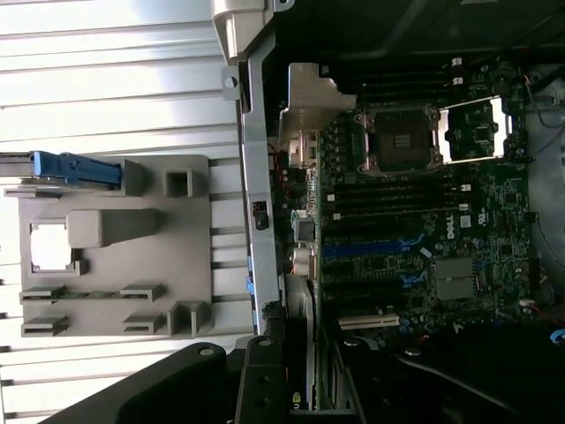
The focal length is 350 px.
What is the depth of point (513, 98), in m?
0.388
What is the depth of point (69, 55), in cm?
39.7
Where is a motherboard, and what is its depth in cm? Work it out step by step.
Position in the image: (422, 243)
Opposite edges: (411, 103), (435, 330)
Size in pixels = √((435 − 411)² + (330 − 103)²) = 228 px
True size ≈ 25.7 cm
Depth = focal length × true size / size in pixels = 350 × 25.7 / 228 = 39.5 cm
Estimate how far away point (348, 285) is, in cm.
39.0
